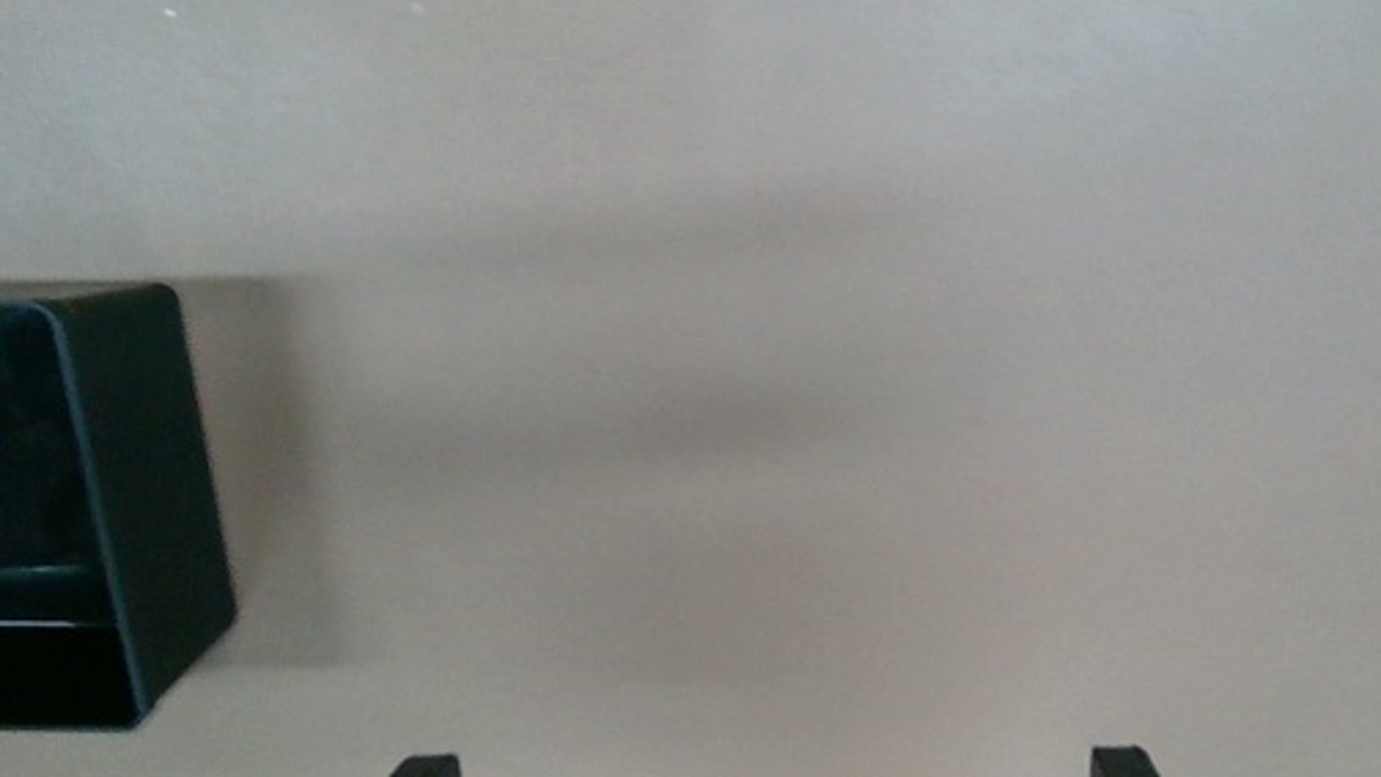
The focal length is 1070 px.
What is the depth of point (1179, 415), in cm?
60.2
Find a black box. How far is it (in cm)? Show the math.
Pixel: (64, 503)
Opposite edges: (100, 289), (100, 726)
Size in the image = 726 − 289 = 437 px
Physical size ≈ 24.7 cm
Distance from the camera = focal length × physical size / size in the image = 1070 × 24.7 / 437 = 60.5 cm
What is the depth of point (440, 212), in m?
0.60
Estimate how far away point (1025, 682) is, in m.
0.65
